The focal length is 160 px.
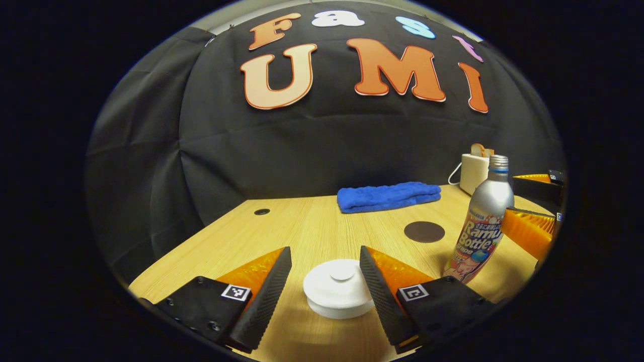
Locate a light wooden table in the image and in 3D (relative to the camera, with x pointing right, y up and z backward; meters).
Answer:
[312,227], at (-0.029, -0.131, -0.418)

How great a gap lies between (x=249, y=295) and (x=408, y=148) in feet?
1.99

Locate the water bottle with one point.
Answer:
[483,223]

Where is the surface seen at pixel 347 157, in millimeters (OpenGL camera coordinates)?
(87, 108, -563)

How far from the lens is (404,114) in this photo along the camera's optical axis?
458mm

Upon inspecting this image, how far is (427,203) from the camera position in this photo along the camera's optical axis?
451 mm

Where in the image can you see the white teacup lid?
(337, 287)

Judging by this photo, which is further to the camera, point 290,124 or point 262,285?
point 290,124

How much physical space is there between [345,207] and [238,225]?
1.112ft

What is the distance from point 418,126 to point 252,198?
2.465 feet

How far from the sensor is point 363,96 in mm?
457

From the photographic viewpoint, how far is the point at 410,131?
0.48 meters

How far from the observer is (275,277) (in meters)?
0.10

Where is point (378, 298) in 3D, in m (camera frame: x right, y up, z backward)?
(0.037, -0.087, -0.076)

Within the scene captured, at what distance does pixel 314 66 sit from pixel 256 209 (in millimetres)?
647

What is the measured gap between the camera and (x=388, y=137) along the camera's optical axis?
507mm

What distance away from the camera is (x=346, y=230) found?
1.259 feet

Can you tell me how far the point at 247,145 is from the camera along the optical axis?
568 mm

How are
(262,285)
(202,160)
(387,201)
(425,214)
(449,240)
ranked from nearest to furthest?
1. (262,285)
2. (449,240)
3. (425,214)
4. (387,201)
5. (202,160)

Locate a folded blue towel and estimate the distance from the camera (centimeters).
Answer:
[388,196], 49.7 centimeters

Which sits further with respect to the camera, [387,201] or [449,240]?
[387,201]

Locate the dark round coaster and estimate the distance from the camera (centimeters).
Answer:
[424, 232], 30.3 centimeters
